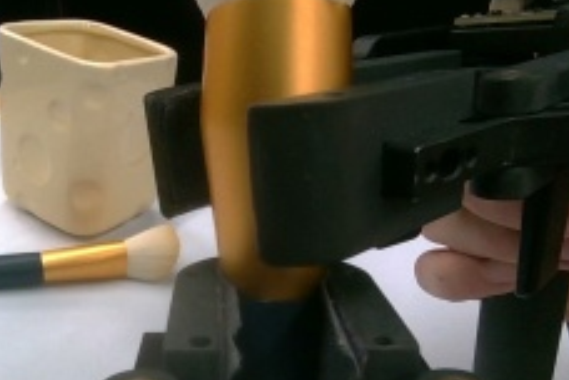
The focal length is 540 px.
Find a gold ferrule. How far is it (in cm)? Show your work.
Pixel: (91, 263)
Edge pixels: (44, 265), (126, 259)
Size in pixels = √((126 - 44)² + (265 - 259)²) = 82 px
Actual size ≈ 4.3 cm
Depth = focal length × actual size / size in pixels = 540 × 4.3 / 82 = 28.3 cm
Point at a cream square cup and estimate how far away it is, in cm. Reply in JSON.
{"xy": [83, 68], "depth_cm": 27.2}
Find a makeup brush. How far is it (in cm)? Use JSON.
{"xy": [138, 258], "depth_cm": 30.0}
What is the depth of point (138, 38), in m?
0.335
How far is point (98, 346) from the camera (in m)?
0.262
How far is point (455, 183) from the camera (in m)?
0.084
